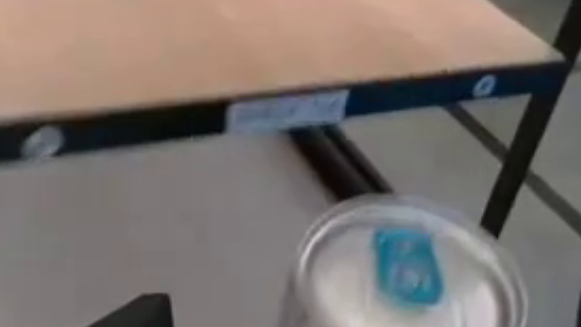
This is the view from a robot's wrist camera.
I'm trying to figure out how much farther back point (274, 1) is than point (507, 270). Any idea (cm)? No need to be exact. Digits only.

5

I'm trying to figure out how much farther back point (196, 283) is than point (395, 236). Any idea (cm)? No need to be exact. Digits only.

15

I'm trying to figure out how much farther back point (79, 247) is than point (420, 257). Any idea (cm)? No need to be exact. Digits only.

17

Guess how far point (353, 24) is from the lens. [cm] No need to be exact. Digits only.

20

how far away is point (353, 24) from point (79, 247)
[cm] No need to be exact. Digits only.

18

